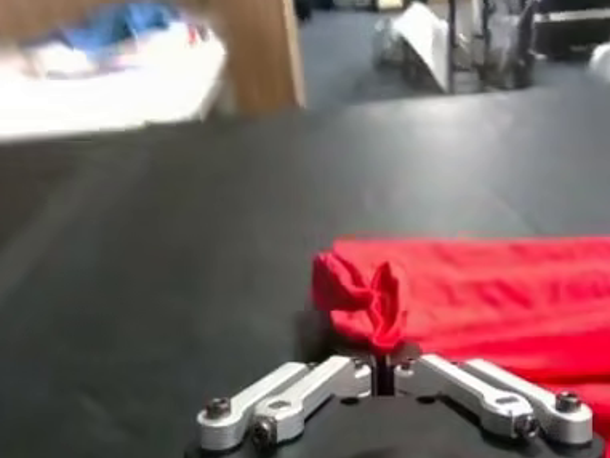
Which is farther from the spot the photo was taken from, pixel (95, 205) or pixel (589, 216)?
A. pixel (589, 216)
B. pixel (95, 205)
B. pixel (95, 205)
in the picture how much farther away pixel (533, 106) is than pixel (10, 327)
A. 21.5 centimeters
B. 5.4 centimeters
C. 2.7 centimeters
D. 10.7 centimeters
A. 21.5 centimeters
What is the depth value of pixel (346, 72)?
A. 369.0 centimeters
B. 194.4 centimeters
A. 369.0 centimeters
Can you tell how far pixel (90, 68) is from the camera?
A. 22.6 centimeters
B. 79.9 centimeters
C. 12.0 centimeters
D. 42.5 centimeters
B. 79.9 centimeters
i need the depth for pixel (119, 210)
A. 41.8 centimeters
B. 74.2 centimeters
A. 41.8 centimeters
